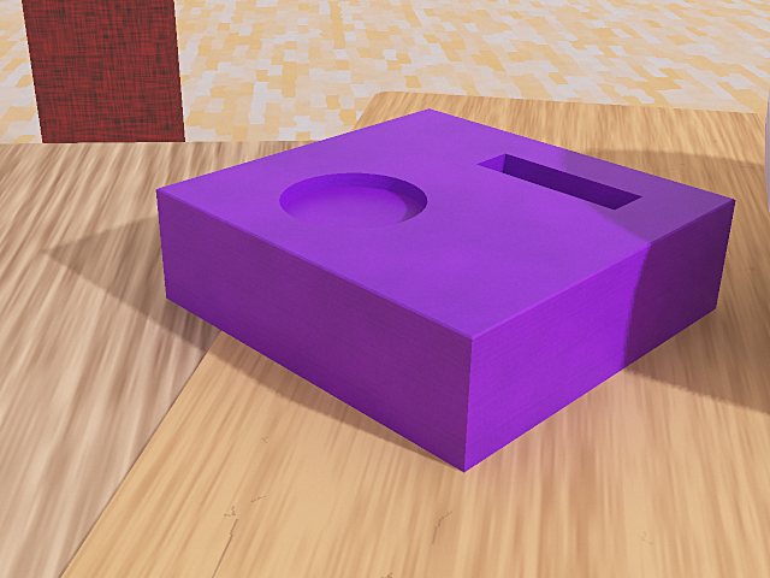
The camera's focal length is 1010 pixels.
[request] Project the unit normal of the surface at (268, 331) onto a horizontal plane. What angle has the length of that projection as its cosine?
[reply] 0°.
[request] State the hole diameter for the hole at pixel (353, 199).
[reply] 1.8 inches.
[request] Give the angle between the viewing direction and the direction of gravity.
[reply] 63°.
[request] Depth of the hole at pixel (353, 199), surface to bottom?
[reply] 0.2 inches.
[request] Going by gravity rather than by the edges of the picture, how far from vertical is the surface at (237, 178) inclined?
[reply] 90°.
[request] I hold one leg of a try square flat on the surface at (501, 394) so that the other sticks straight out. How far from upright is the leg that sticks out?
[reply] 90°.
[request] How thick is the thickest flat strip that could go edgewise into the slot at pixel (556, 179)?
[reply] 0.6 inches.
